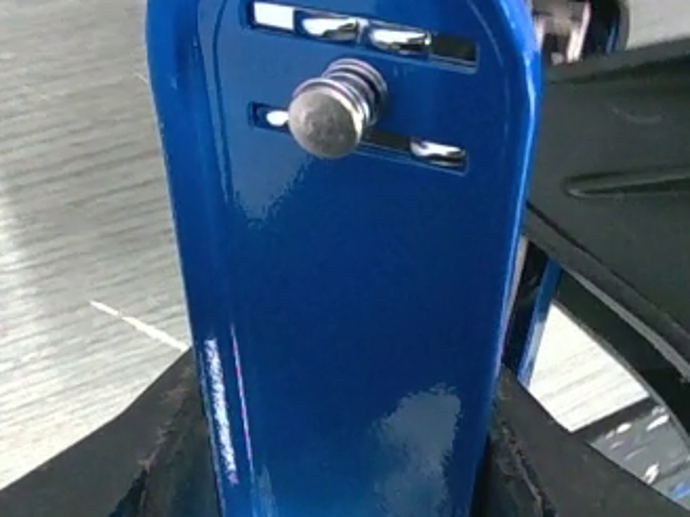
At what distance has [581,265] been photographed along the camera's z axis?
0.158 metres

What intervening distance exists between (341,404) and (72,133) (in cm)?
13.5

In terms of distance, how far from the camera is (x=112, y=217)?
9.16 inches

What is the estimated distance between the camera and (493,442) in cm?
10.0

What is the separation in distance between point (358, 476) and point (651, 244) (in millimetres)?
71

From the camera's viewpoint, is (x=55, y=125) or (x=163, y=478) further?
(x=55, y=125)

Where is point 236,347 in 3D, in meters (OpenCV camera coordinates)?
(-0.013, 0.011, 0.110)

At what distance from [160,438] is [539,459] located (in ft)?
0.133

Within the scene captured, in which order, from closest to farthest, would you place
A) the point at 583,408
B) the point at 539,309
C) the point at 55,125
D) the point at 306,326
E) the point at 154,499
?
the point at 154,499, the point at 306,326, the point at 539,309, the point at 55,125, the point at 583,408

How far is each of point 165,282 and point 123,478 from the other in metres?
0.164

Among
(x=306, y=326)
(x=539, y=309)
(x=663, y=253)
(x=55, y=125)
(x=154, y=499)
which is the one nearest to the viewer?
(x=154, y=499)

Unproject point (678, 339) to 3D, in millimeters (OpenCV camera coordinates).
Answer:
(55, 13, 148)

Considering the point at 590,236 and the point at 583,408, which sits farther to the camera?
the point at 583,408

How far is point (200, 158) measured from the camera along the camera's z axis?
0.096 metres

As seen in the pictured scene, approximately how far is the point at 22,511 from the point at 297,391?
0.131 feet

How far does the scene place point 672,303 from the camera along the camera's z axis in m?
0.153

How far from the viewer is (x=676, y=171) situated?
0.154 meters

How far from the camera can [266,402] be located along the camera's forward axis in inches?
4.49

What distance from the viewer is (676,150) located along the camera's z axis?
0.512ft

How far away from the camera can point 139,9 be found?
213 millimetres

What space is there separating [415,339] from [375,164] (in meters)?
0.022

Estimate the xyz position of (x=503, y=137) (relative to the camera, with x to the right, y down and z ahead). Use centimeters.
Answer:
(1.5, -1.1, 8.3)

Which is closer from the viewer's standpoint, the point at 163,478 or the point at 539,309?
the point at 163,478
